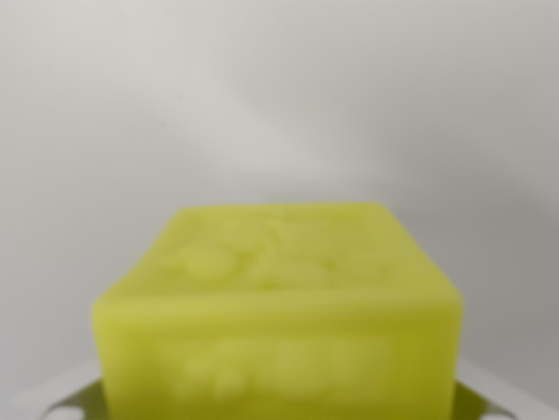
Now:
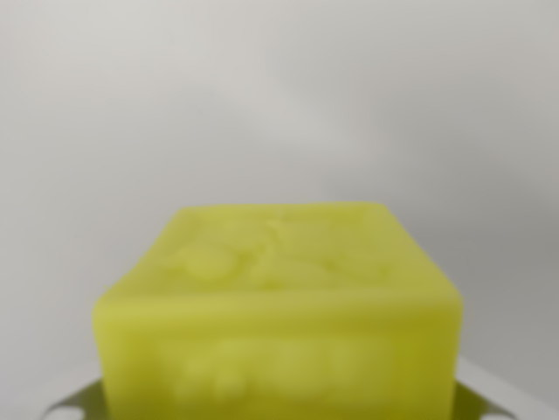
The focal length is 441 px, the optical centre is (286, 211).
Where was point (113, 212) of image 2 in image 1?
[46, 263]
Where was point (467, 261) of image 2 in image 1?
[537, 326]
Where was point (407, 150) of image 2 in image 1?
[459, 177]
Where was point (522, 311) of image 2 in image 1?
out of view
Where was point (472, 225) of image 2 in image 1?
[545, 279]
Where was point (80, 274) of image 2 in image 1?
[6, 345]
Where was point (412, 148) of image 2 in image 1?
[467, 174]
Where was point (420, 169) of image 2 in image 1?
[477, 203]
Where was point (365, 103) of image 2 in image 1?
[401, 111]
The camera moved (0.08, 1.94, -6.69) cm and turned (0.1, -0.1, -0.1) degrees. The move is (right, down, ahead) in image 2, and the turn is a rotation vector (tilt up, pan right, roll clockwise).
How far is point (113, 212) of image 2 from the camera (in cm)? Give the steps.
Match in image 1: (46, 263)
Lens distortion: small
Without the rotation = (46, 263) rotated by (-0.1, 0.1, 0.1) degrees = (47, 263)
Disparity in x = 47 - 113 = -66 px
Pixels from centre = 47 - 286 = -239 px
Depth = (focal length * move right - pixels from centre * move ahead) / disparity = (441 * 0.08 - (-239) * (-6.69)) / (-66) = (35.28 - 1598.91) / (-66) = -1563.63 / (-66) = 23.7 cm
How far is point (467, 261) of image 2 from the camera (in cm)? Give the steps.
Match in image 1: (537, 326)
Lens distortion: small
Without the rotation = (537, 326) rotated by (-0.1, 0.1, 0.1) degrees = (538, 327)
Disparity in x = 538 - 467 = 71 px
Pixels from centre = 538 - 286 = 252 px
Depth = (focal length * move right - pixels from centre * move ahead) / disparity = (441 * 0.08 - 252 * (-6.69)) / 71 = (35.28 - (-1685.88)) / 71 = 1721.16 / 71 = 24.2 cm
